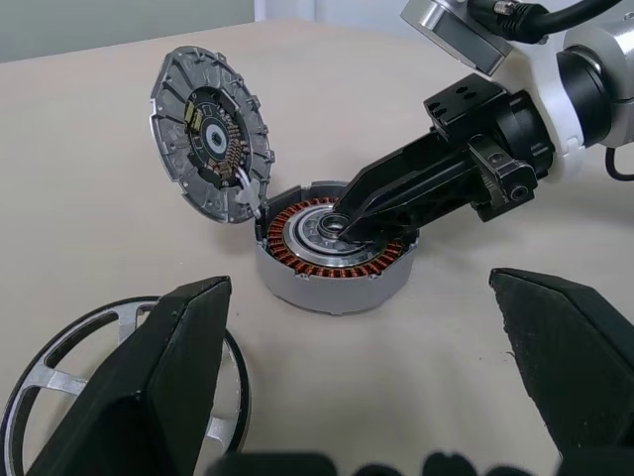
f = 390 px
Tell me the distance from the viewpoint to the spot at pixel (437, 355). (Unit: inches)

~7.3 inches.

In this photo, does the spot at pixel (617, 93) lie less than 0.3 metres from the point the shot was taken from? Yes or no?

Yes.

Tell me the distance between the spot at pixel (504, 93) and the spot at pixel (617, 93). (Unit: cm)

~5.3 centimetres.

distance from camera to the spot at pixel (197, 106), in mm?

~188 millimetres.

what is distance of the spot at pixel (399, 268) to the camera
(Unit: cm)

~20.1 centimetres.

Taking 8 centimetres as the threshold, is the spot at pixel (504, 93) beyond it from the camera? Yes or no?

Yes.

